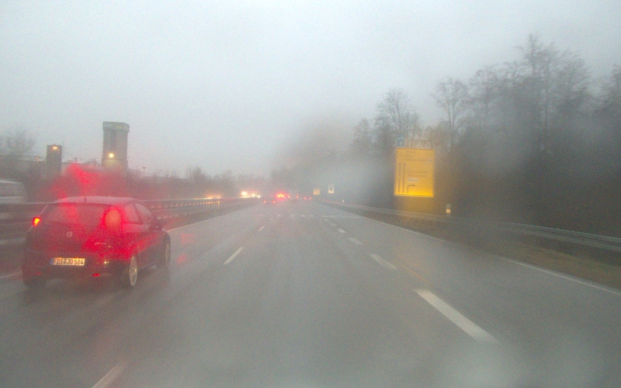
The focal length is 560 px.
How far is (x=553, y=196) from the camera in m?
35.0

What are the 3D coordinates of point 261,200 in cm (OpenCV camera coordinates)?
(-650, 76, 7472)

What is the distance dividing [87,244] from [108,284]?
2.33 ft

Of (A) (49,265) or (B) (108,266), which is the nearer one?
(A) (49,265)

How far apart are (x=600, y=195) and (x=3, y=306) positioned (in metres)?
26.1

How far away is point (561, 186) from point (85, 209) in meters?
33.0

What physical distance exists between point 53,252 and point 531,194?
111 ft

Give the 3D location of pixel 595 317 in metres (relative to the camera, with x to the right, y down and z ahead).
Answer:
(3.79, 1.56, 7.42)

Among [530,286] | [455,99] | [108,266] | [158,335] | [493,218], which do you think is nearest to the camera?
[158,335]

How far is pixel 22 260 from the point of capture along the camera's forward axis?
6.96 metres

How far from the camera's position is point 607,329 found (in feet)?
21.9

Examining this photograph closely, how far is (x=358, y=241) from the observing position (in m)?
42.8

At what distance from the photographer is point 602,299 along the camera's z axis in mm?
8830

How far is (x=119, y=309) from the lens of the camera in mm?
7362

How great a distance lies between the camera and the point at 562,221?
82.4ft

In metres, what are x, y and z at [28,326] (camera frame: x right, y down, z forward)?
(-3.42, 1.53, 6.79)

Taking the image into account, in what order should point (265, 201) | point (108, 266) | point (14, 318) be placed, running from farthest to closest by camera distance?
1. point (265, 201)
2. point (108, 266)
3. point (14, 318)

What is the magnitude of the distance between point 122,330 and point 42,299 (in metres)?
1.30

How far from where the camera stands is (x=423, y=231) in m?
42.4

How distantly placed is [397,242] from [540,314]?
35135 millimetres

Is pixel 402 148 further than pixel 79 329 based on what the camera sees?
Yes

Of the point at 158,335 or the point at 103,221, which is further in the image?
the point at 103,221

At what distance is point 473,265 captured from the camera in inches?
1634
